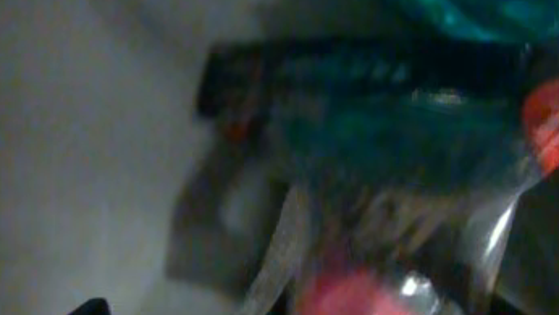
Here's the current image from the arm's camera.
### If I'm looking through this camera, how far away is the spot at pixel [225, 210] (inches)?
4.4 inches

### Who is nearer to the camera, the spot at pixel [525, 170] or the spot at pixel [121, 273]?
the spot at pixel [525, 170]

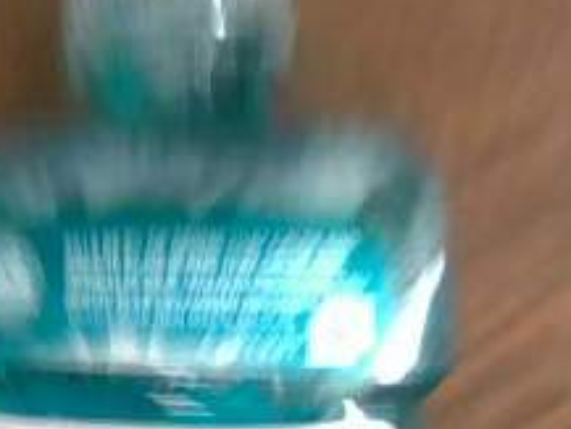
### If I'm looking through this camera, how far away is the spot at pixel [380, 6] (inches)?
5.7 inches

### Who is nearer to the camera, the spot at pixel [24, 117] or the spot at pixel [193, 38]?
the spot at pixel [193, 38]

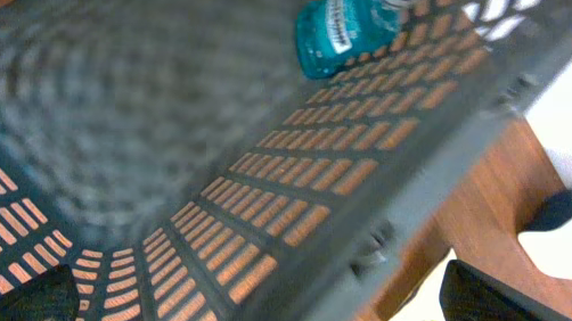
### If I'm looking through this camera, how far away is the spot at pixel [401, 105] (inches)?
9.3 inches

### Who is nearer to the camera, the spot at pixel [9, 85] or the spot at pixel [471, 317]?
the spot at pixel [471, 317]

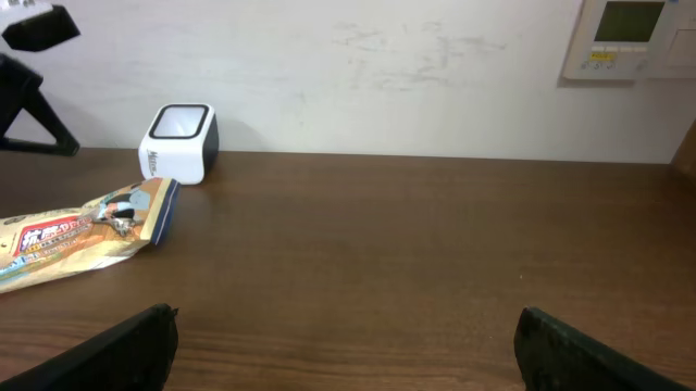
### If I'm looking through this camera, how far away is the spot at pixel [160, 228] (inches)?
14.5 inches

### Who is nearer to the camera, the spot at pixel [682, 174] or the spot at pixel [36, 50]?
the spot at pixel [36, 50]

